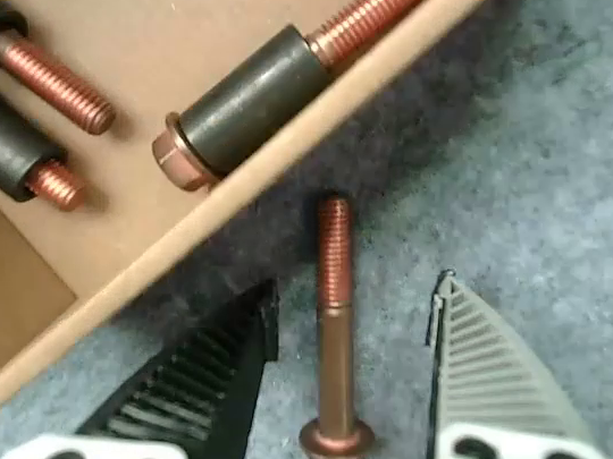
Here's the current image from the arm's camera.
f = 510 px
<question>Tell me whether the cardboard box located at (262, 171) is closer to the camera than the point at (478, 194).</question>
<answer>Yes</answer>
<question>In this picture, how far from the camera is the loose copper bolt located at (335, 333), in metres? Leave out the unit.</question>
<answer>0.133</answer>
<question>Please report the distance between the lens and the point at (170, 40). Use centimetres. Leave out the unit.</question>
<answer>12.7</answer>
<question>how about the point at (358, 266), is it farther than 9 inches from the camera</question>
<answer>No</answer>
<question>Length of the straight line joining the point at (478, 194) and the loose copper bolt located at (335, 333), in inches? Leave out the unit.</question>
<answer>2.0</answer>
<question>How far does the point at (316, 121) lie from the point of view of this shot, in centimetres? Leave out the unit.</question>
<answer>8.0</answer>
